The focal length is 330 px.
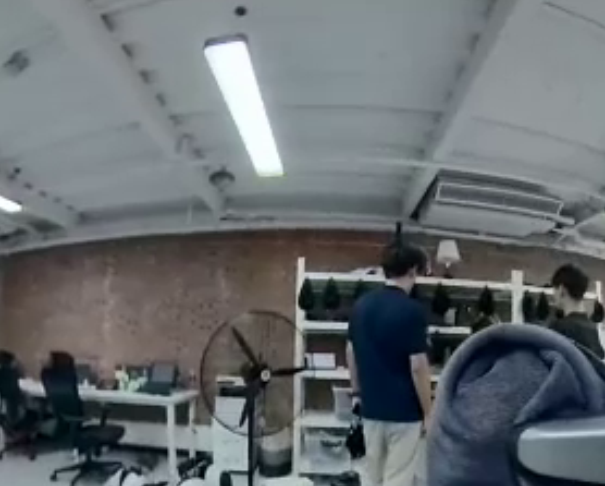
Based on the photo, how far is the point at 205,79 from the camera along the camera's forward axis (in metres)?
2.218

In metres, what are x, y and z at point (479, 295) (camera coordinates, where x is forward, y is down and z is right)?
(2.785, 0.397, 1.623)

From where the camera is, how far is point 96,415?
9.171ft

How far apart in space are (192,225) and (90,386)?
2159 mm

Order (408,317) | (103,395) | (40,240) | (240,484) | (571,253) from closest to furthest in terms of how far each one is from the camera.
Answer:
1. (408,317)
2. (240,484)
3. (103,395)
4. (571,253)
5. (40,240)

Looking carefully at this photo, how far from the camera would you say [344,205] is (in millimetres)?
3733

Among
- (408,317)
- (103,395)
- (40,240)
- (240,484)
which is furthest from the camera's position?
(40,240)

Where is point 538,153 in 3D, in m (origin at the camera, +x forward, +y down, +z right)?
(2.540, -0.885, 1.931)

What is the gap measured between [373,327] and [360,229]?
209.7 centimetres

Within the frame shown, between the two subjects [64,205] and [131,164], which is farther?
[64,205]

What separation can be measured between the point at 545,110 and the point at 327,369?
2.629m

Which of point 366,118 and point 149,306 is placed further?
point 149,306

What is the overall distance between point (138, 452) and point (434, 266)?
3.693 metres

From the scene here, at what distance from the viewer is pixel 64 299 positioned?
12.182 feet

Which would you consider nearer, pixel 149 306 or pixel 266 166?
pixel 266 166

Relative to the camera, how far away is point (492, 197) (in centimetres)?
292.8

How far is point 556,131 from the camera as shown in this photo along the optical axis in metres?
2.259

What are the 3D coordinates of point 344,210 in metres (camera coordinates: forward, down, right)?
(3.722, -0.363, 0.457)

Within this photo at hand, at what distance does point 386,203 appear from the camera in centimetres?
370.0

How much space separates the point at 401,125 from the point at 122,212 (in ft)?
10.774

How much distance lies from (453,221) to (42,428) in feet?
16.670

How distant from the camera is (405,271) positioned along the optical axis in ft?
5.559

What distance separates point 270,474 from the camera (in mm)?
2426
